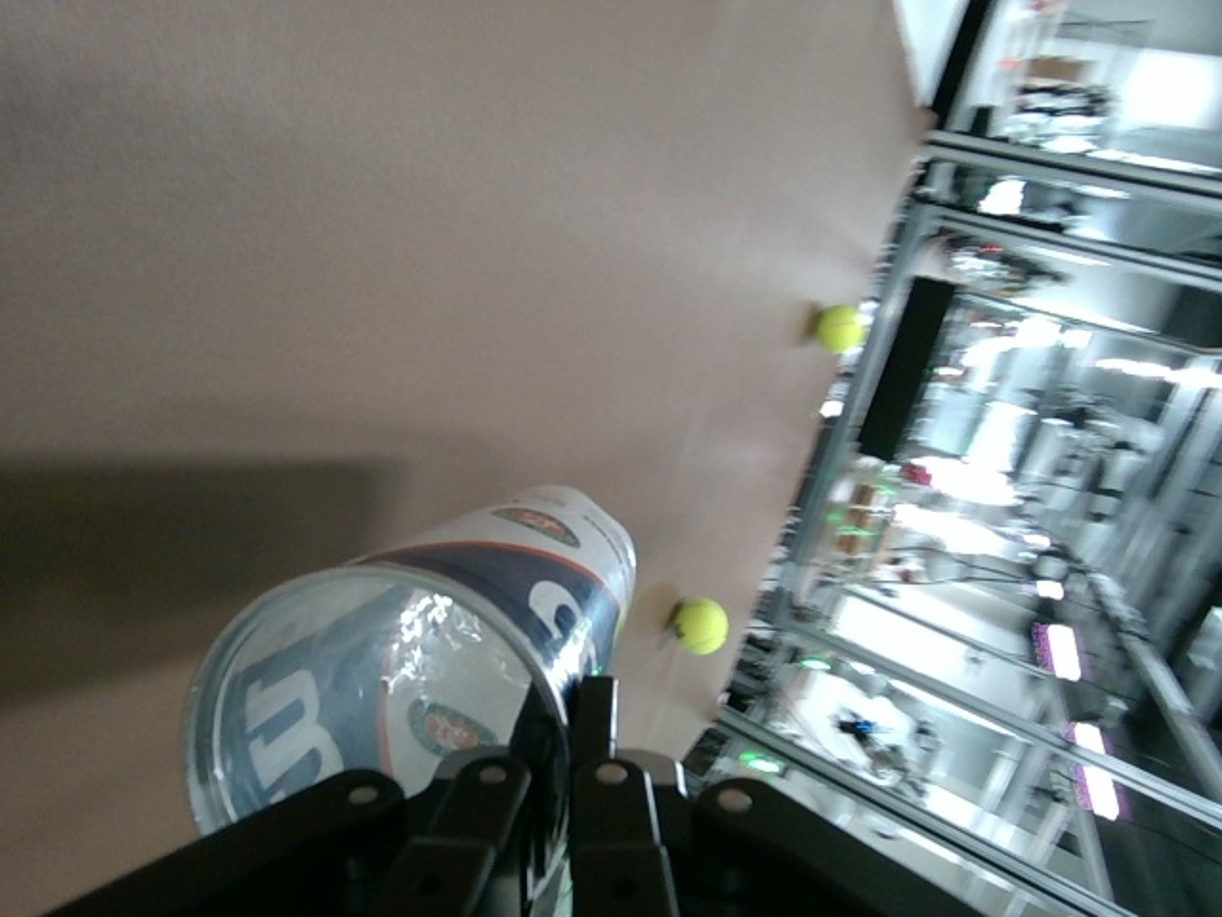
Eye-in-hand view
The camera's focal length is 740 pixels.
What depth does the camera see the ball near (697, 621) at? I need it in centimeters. 90.9 cm
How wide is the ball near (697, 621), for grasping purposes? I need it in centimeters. 7.1 cm
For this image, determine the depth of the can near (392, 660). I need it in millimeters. 207 mm
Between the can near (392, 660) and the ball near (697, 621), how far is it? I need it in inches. 28.9 in
